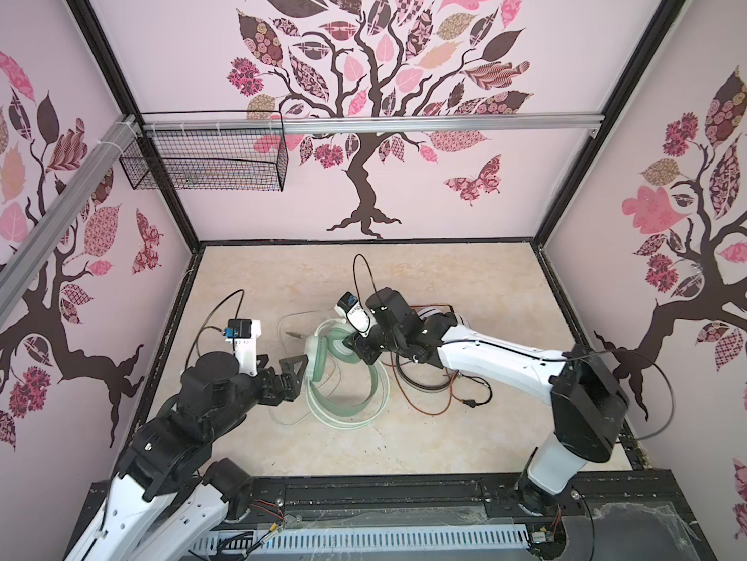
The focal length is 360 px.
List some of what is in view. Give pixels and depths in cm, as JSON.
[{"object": "black wire basket", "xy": [206, 150], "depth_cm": 95.8}, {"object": "black base rail", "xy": [658, 525], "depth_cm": 73.3}]
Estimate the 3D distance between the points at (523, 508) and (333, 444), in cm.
40.9
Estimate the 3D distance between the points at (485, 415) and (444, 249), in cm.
54.2
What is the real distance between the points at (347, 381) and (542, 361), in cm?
52.6
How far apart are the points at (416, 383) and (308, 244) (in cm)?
59.1
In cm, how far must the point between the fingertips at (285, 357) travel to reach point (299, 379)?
7.5
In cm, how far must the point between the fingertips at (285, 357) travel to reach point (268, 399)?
10.6
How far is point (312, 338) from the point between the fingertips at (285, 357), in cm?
11.8
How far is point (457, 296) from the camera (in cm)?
109.7
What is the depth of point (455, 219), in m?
1.219
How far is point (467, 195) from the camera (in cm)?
116.8
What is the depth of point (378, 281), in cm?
113.5
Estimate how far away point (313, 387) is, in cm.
77.0
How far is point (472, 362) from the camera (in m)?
0.563
